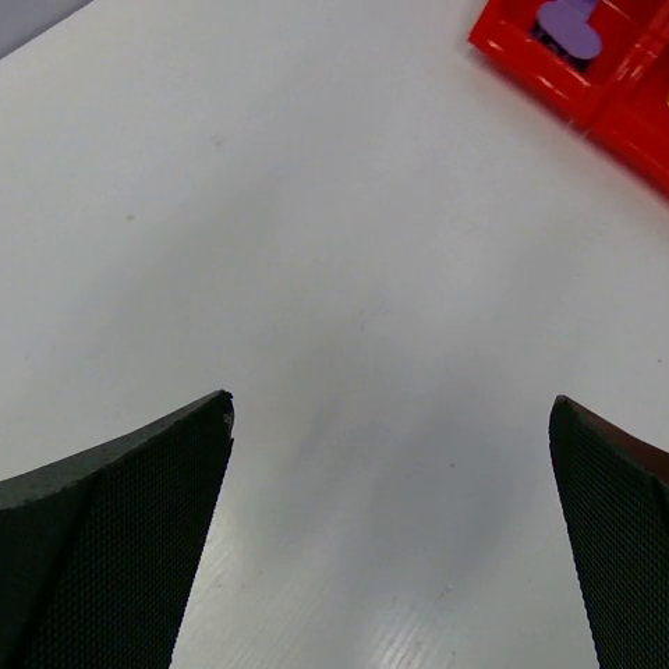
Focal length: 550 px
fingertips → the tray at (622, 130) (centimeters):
37.1
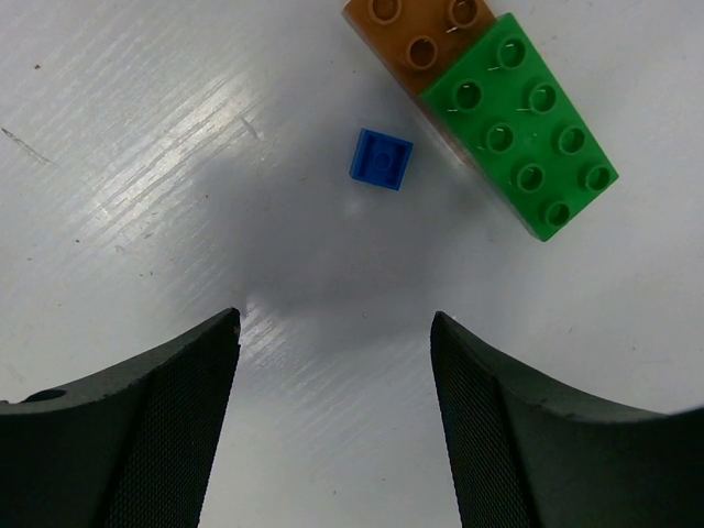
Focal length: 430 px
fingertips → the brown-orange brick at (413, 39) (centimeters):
9.0
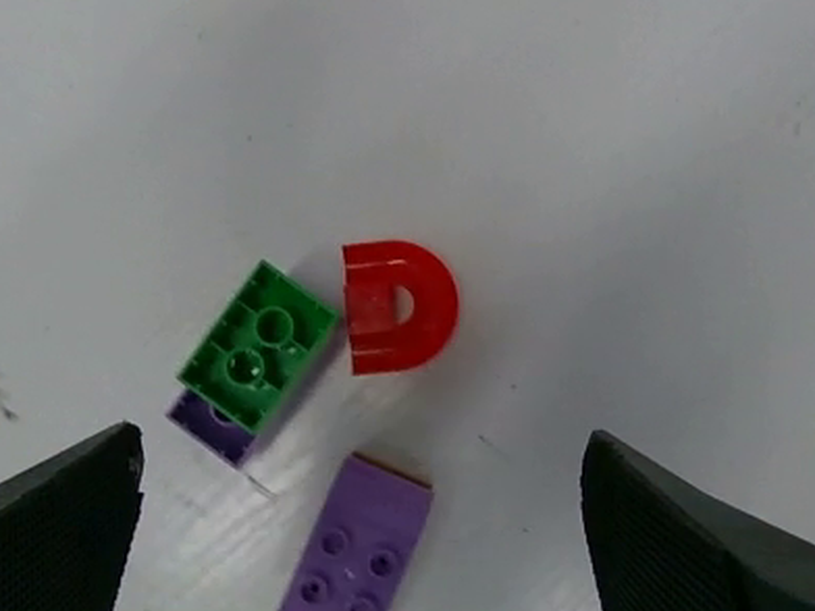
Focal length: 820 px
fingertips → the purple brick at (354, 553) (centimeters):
11.0
